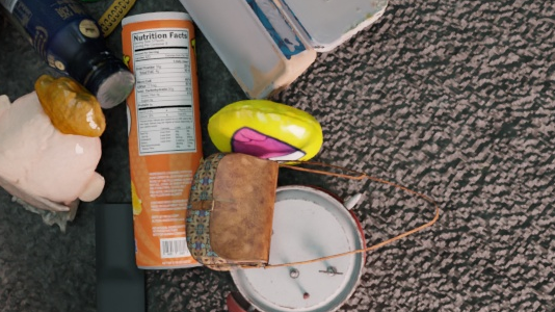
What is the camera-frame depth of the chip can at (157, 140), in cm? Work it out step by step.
Edge pixels: (155, 12), (170, 269)
Physical span across the line of sight ≈ 21.9 cm
Span in the image = √((170 − 155)² + (269 − 12)²) = 257 px
Focal length ≈ 950 px
Distance = focal length × physical span / span in the image = 950 × 21.9 / 257 = 81.0 cm
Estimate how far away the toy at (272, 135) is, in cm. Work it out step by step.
Edge pixels: (208, 119), (323, 140)
Physical span across the line of sight ≈ 9.5 cm
Span in the image = √((323 − 208)² + (140 − 119)²) = 117 px
Distance = focal length × physical span / span in the image = 950 × 9.5 / 117 = 77.1 cm
